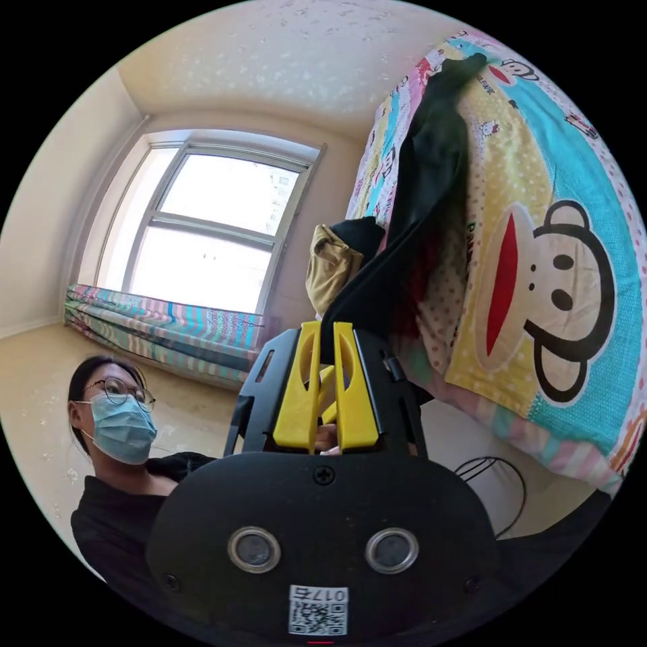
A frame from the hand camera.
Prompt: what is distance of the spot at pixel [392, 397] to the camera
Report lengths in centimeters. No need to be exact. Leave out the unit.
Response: 7

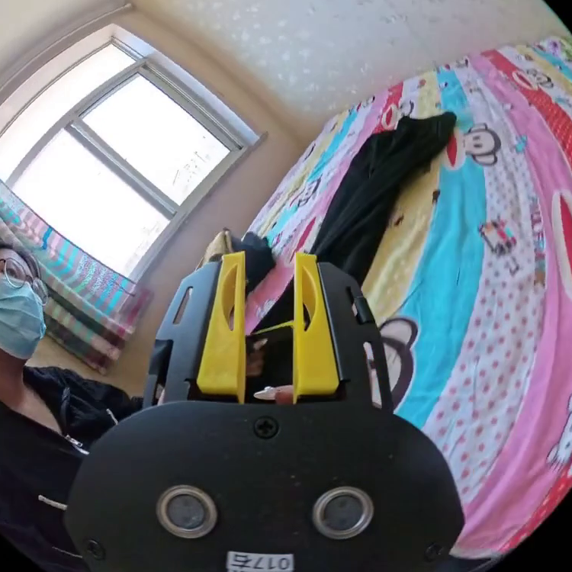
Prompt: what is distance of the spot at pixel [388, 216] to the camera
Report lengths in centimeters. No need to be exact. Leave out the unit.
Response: 46

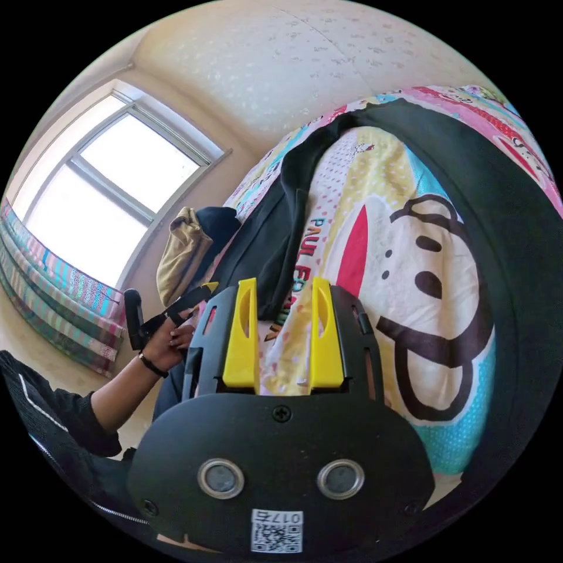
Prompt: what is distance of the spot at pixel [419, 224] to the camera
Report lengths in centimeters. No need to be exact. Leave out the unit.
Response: 12

